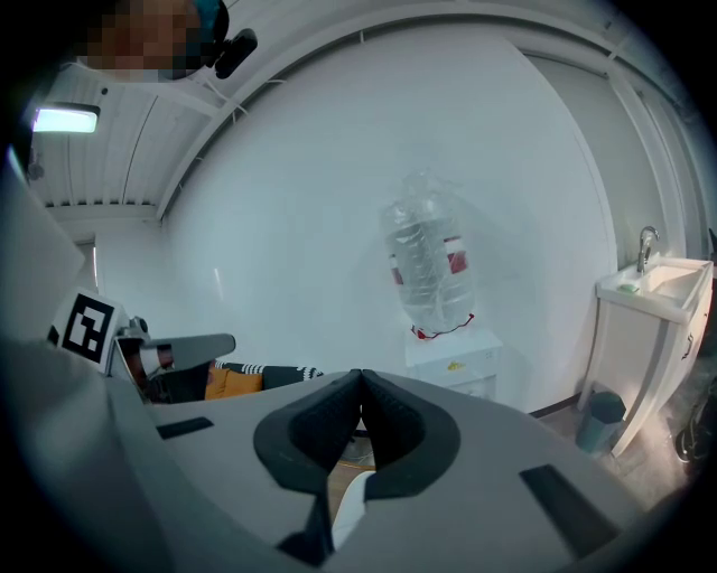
(1) how far away is the point at <394, 257> from the camera in this shot
1: 1075 millimetres
2: 515 millimetres
Solution: 2
(2) Which is nearer in depth, the point at <215, 311> or the point at <455, 343>?
1: the point at <455, 343>
2: the point at <215, 311>
Solution: 1
(3) I need to know: is the point at <462, 148> over 300 millimetres from the camera?
1: No
2: Yes
Solution: 2
(4) What's nearer the camera in this picture, the point at <221, 326> or the point at <372, 226>?
1: the point at <372, 226>
2: the point at <221, 326>
Solution: 1
